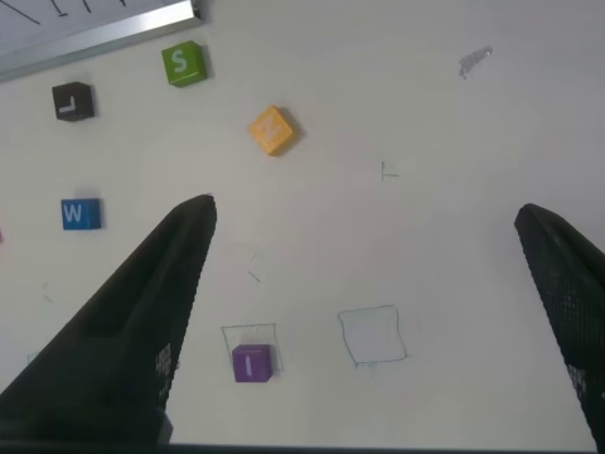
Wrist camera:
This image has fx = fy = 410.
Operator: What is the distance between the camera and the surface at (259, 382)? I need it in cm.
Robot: 37.4 cm
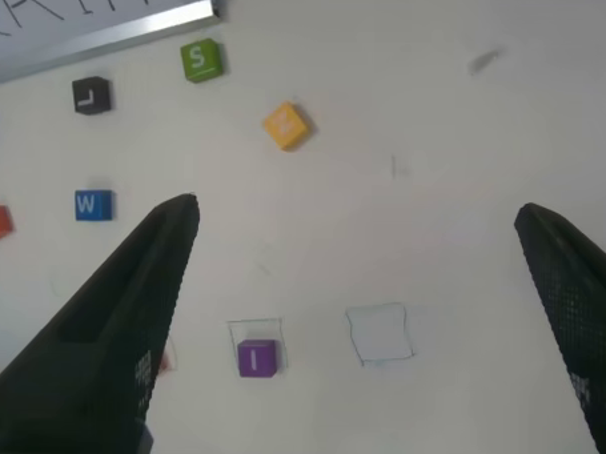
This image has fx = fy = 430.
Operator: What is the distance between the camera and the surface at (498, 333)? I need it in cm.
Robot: 33.2 cm
